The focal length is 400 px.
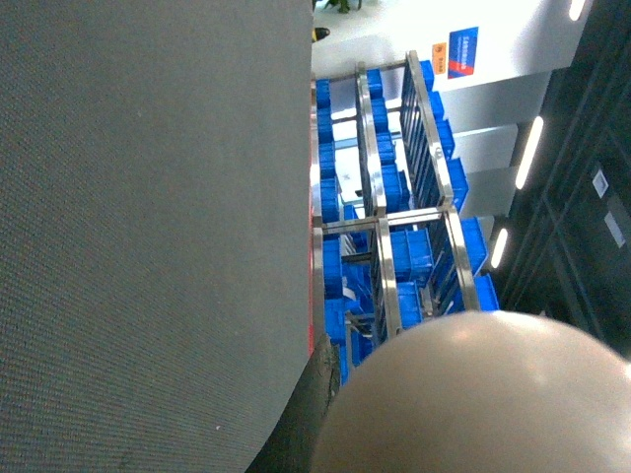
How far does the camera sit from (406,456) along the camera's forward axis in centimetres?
6.9

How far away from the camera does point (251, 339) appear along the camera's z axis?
1.449ft

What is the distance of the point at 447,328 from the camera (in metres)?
0.086

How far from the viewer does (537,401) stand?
0.068m

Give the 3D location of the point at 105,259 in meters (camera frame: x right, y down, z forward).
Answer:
(-0.129, 0.008, 0.231)

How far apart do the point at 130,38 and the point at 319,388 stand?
295mm

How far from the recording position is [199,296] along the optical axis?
0.336 m

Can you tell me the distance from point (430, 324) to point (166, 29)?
0.353m

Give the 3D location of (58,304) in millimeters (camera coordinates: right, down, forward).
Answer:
(-133, 29, 195)

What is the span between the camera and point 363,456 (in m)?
0.073

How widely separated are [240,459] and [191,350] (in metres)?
0.143

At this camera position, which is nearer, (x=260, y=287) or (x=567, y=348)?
(x=567, y=348)

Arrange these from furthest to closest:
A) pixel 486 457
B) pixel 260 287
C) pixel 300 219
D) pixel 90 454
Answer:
pixel 300 219
pixel 260 287
pixel 90 454
pixel 486 457

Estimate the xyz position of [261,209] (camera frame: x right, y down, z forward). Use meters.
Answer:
(-0.088, -0.050, 0.541)

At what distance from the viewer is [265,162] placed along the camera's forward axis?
58.8 centimetres

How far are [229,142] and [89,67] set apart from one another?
0.224 metres

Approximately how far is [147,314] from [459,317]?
23.0 centimetres

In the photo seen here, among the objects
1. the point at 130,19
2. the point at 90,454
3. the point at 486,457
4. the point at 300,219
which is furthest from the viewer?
the point at 300,219

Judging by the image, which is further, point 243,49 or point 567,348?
point 243,49

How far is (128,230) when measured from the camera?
0.254 m

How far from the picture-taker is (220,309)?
1.221ft
